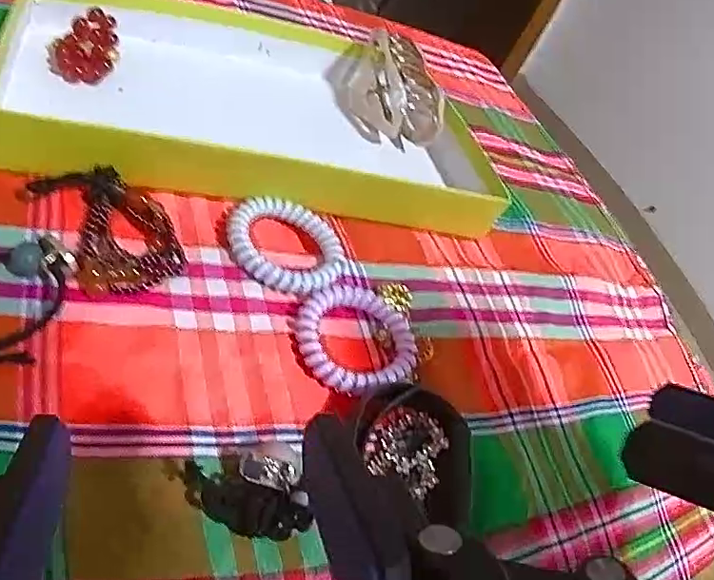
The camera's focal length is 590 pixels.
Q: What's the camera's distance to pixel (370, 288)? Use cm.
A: 27.8 cm
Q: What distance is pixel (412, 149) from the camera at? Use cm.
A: 38.9 cm
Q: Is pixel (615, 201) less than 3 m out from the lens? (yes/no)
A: yes
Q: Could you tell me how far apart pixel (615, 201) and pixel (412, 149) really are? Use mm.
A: 1847 mm
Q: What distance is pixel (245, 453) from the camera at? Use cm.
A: 19.4 cm
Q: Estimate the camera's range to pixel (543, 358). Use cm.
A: 31.1 cm
